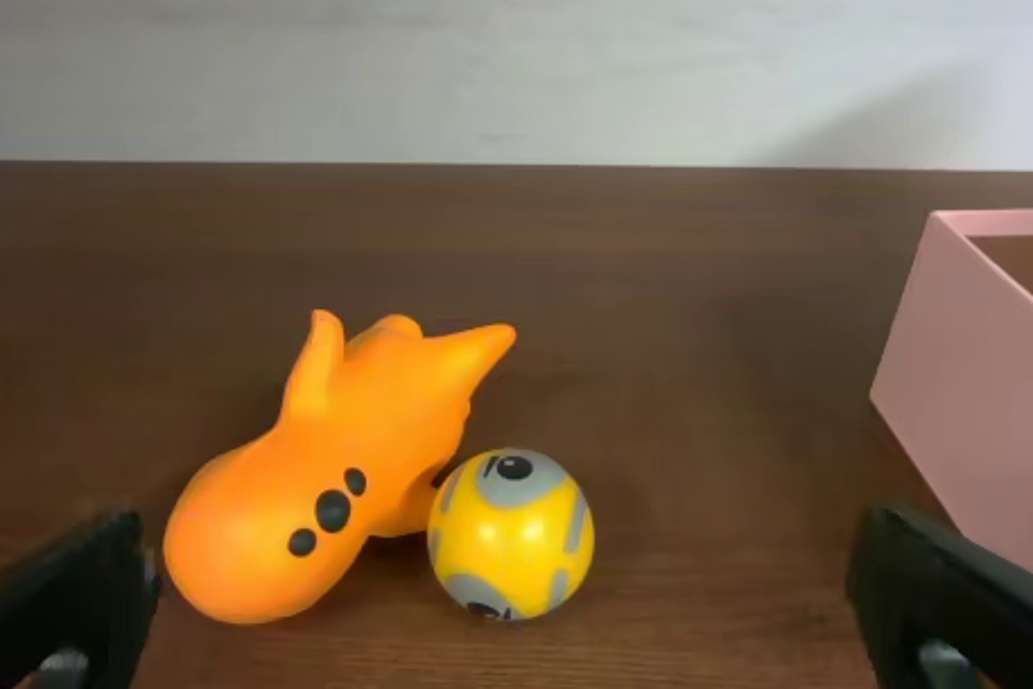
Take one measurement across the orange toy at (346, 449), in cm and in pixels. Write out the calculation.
True size ~ 12.6 cm
Endpoints: (221, 620), (428, 340)
Size in pixels = sqrt((428 - 221)**2 + (620 - 340)**2) = 348 px
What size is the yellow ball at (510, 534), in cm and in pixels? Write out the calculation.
True size ~ 5.5 cm
Endpoints: (510, 450), (510, 620)
Size in pixels = 620 - 450 = 170 px
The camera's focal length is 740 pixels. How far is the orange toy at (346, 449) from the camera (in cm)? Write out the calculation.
Distance from the camera = focal length * true size / size in pixels = 740 * 12.6 / 348 = 26.8 cm
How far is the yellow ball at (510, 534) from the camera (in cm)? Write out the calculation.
Distance from the camera = focal length * true size / size in pixels = 740 * 5.5 / 170 = 23.9 cm
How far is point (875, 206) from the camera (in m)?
0.547
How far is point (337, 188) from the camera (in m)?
0.580
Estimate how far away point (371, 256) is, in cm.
48.7
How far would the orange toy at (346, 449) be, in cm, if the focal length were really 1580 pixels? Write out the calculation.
Distance from the camera = focal length * true size / size in pixels = 1580 * 12.6 / 348 = 57.2 cm
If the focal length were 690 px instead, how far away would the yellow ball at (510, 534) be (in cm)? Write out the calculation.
Distance from the camera = focal length * true size / size in pixels = 690 * 5.5 / 170 = 22.3 cm
